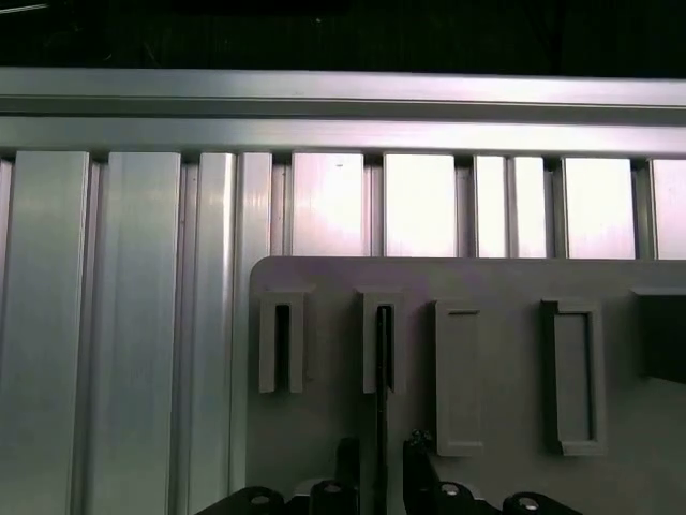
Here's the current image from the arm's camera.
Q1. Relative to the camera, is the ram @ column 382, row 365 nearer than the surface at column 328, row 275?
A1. Yes

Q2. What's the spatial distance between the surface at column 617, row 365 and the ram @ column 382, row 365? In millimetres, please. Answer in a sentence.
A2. I get 103 mm.

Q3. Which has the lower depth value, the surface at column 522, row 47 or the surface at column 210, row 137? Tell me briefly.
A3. The surface at column 210, row 137, it seems.

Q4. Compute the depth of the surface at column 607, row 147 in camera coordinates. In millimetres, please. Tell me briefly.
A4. 186 mm from the camera.

